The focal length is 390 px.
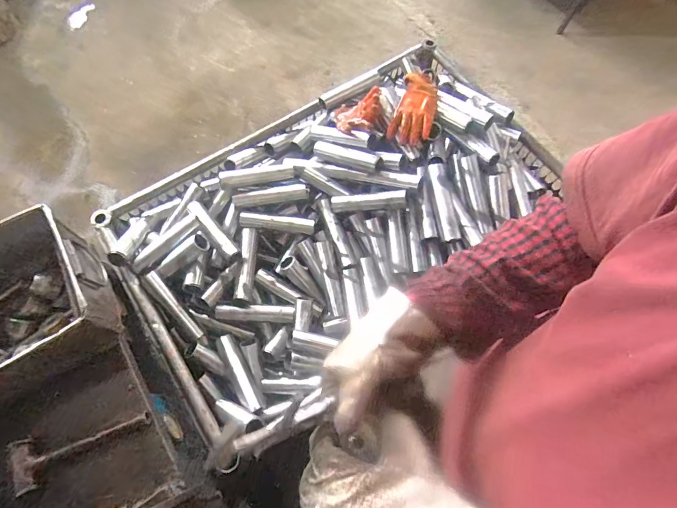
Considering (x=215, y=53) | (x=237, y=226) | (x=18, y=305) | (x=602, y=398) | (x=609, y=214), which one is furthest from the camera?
(x=215, y=53)

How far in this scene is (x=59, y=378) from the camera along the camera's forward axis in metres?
0.743

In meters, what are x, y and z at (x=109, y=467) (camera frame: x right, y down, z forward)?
(-0.394, 0.365, 0.675)

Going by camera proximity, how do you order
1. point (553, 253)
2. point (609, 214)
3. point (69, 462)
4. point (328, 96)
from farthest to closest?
point (328, 96), point (69, 462), point (553, 253), point (609, 214)

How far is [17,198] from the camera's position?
1.867 meters

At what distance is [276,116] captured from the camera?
2.046 metres

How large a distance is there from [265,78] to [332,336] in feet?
5.524

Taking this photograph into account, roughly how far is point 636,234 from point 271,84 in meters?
2.156

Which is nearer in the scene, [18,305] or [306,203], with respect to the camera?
[18,305]

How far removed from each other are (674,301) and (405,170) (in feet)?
2.643

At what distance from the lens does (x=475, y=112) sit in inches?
40.12

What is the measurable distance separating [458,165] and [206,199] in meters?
0.687

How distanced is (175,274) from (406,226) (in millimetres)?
595

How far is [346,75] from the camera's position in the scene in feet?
7.733

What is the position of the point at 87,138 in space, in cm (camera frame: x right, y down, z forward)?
(-130.8, -60.6, 195.7)

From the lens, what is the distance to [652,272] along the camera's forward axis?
25.8 cm

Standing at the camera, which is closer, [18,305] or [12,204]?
[18,305]

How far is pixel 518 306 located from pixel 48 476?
76.8 cm

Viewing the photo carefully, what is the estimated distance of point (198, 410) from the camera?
855mm

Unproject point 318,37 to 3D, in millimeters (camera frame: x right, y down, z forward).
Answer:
(-134, -1399, 2431)

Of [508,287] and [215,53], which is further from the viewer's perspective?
[215,53]

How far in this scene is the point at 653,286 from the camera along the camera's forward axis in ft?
0.833

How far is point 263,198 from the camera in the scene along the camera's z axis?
105.8 cm
